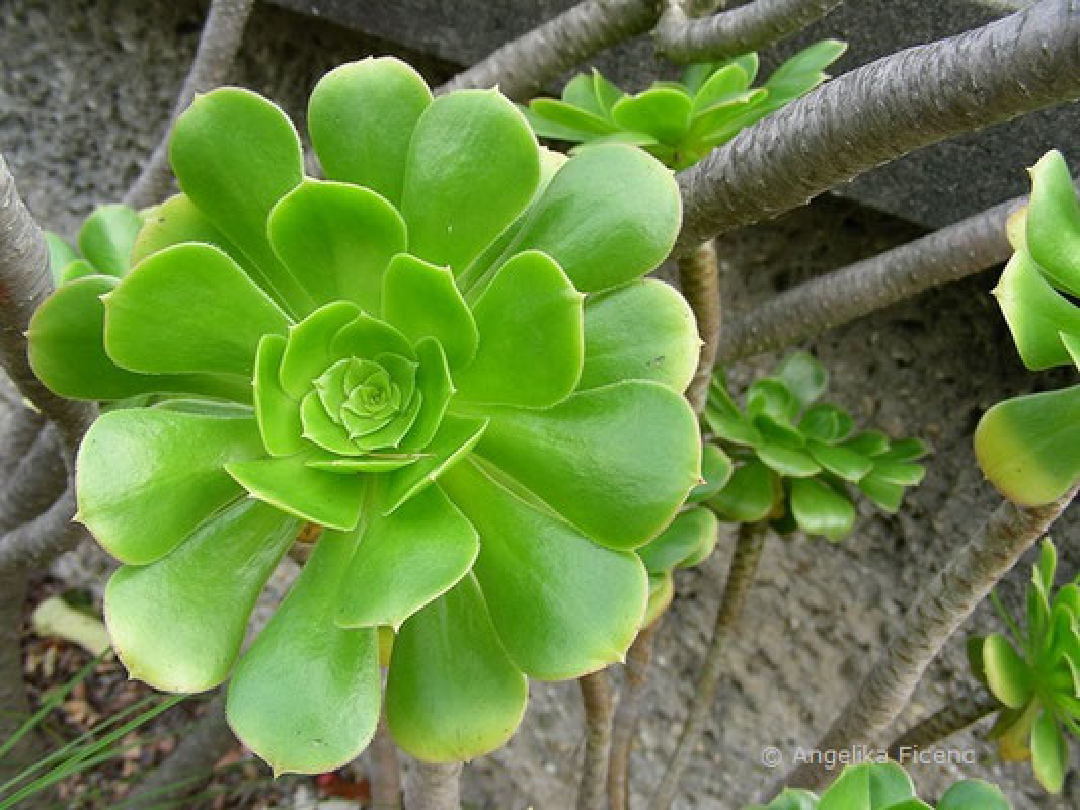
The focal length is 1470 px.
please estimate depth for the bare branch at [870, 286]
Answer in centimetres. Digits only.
60.0

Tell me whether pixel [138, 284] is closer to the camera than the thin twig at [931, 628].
Yes.

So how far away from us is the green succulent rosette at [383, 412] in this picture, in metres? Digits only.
0.419

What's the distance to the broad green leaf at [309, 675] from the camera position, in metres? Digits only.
0.392

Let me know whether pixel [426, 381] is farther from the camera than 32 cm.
Yes.

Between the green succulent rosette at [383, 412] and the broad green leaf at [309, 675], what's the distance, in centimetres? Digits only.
7.7

